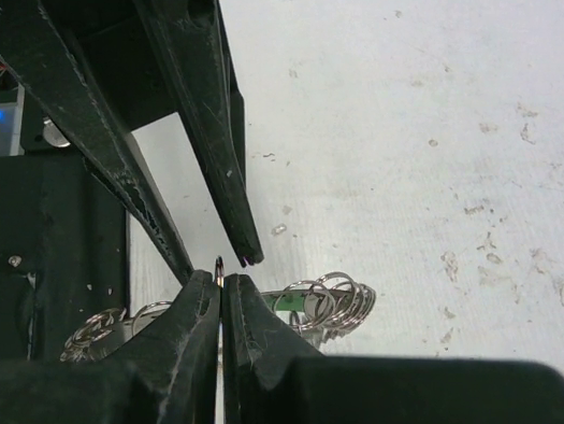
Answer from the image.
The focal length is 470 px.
Query: How far does point 55,211 lie from the point of view of this shot, in m?
Result: It's roughly 0.328 m from the lens.
Query: Point 486,274 is how far from the camera, in m?
Result: Close to 0.343 m.
Query: Quick one: point 477,351 nearer the lens than point 363,126? Reply YES or NO.
Result: YES
Query: Estimate the real-world distance between point 477,351 and point 430,158. [m]
Result: Somewhere around 0.146 m.
